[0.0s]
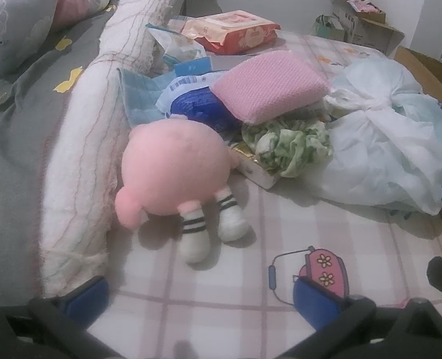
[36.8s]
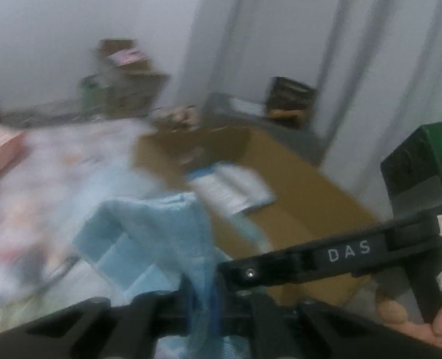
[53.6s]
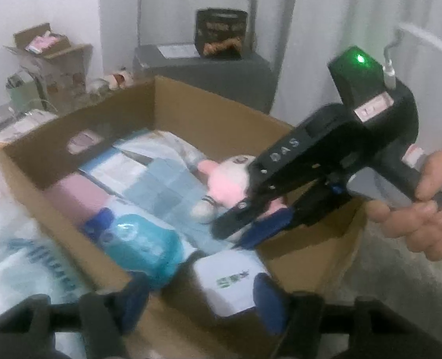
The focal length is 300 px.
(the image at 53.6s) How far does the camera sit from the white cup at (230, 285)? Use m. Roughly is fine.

Around 0.24 m.

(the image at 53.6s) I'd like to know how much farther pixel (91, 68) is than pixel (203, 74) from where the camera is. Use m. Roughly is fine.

Around 0.42 m.

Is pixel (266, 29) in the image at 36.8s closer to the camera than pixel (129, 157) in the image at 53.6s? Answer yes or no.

No.

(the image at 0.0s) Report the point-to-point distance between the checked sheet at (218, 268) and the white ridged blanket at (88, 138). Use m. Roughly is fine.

Around 0.17 m.

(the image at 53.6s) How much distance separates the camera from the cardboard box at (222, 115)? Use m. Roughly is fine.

Around 0.41 m.

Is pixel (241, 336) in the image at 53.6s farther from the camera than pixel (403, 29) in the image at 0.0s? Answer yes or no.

No.

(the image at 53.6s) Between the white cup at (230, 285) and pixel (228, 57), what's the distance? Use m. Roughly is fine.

Around 1.03 m.

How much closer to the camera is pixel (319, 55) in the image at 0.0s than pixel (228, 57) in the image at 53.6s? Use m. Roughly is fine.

0.53 m.

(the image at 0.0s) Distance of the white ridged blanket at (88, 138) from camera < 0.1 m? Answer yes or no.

No.

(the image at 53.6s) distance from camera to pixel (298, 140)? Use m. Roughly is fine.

Around 0.18 m.

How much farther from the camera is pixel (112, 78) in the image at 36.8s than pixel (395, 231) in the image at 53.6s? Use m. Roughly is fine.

1.48 m.

